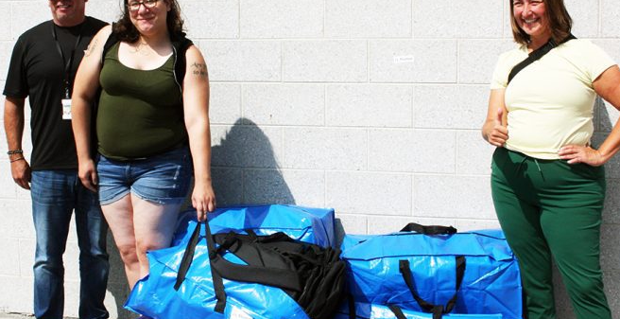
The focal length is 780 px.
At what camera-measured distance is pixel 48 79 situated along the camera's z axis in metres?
3.54

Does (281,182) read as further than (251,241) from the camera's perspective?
Yes

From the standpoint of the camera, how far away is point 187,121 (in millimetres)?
3371

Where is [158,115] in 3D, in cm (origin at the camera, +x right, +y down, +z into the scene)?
(-66, -19, 337)

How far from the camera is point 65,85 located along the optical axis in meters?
3.55

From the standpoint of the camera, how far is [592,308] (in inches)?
121

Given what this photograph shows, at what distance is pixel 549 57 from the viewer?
3.03m

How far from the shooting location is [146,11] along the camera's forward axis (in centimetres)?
330

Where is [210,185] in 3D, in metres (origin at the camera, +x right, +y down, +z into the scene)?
(-0.43, 0.11, 3.37)

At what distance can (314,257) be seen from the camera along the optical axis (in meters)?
3.21

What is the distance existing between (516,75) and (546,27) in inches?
8.4

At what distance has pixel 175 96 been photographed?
3.36 meters

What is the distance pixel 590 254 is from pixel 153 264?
1.76 meters

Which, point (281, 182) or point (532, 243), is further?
point (281, 182)

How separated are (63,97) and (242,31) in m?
0.92

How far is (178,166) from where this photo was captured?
3436mm

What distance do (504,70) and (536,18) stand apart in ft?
0.92

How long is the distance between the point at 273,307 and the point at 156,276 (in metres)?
0.54

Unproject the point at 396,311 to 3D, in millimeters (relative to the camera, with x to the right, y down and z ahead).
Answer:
(362, 636, 3250)

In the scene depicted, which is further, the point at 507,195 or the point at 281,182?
the point at 281,182

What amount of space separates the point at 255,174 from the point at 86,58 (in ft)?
3.33
